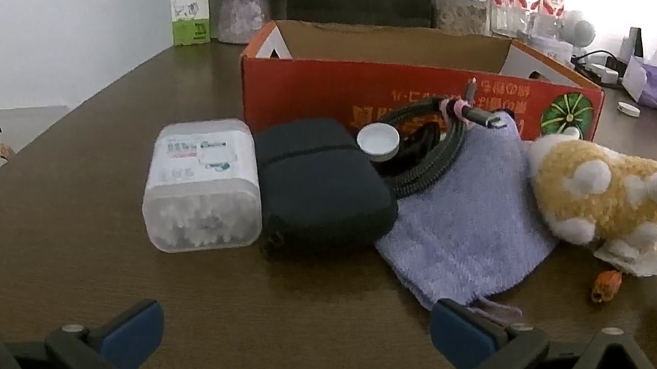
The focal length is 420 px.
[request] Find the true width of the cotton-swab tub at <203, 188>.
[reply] 6.1 cm
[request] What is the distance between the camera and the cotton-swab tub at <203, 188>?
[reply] 21.6 cm
